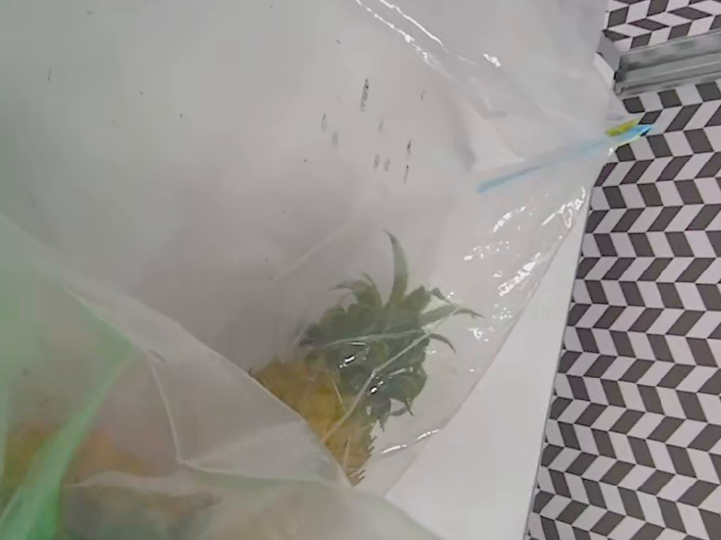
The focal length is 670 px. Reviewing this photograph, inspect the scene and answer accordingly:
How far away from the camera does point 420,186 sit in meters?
0.54

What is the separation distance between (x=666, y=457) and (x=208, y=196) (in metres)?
0.51

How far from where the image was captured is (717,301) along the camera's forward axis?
658mm

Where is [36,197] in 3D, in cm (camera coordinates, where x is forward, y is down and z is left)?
(33.5, -3.3, 16.6)

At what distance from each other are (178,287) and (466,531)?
0.38 m

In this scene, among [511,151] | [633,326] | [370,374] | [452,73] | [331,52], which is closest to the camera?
[370,374]

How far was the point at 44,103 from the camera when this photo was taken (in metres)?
0.34

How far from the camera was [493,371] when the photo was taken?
0.63 m

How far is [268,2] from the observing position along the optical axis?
43.6 cm

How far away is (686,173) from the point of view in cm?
70.8

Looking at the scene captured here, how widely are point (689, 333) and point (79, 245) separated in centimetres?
57.3

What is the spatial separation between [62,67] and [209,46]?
93mm

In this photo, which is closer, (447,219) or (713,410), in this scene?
(447,219)

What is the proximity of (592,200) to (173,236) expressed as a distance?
534 mm

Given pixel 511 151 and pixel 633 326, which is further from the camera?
pixel 633 326

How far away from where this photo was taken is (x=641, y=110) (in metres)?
0.76

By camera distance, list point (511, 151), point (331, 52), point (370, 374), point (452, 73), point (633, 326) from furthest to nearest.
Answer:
point (633, 326)
point (511, 151)
point (452, 73)
point (331, 52)
point (370, 374)

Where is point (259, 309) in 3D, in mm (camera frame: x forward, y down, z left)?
(431, 27, 66)

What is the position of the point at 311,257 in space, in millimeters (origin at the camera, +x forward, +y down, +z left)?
(462, -5, 34)

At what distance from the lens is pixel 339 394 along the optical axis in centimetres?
36.5

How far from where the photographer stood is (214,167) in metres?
0.41

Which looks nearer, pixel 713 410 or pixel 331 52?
pixel 331 52

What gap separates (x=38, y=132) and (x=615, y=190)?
0.61m
